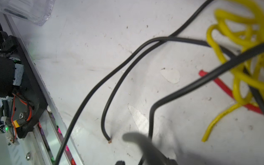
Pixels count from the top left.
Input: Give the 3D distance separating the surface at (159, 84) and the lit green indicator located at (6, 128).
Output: About 253 millimeters.
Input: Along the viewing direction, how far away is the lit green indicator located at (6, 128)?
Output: About 235 millimeters.
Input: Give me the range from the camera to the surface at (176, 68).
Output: About 114 millimeters.
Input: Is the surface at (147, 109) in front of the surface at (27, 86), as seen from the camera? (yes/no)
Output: Yes.
